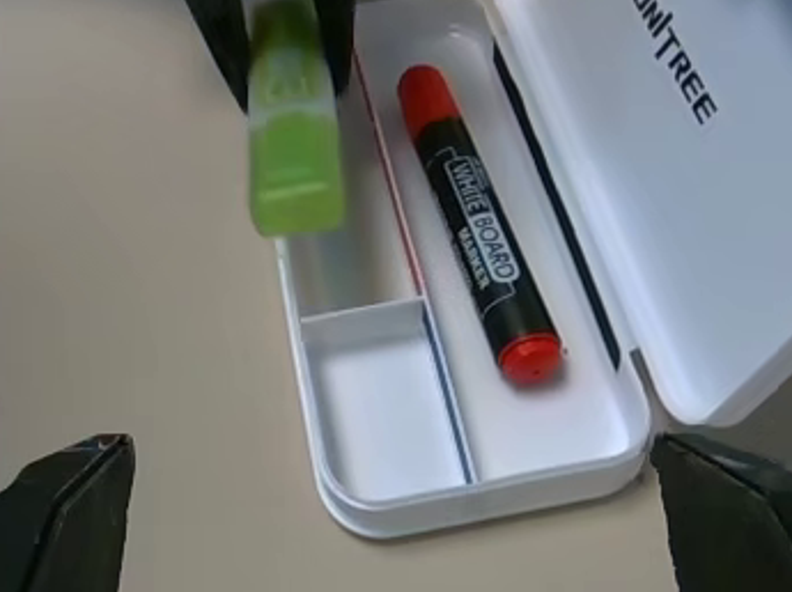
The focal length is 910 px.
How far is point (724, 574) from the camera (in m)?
0.102
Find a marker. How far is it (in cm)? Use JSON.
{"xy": [524, 336], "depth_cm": 24.0}
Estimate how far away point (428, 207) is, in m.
0.283
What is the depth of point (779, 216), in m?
0.199
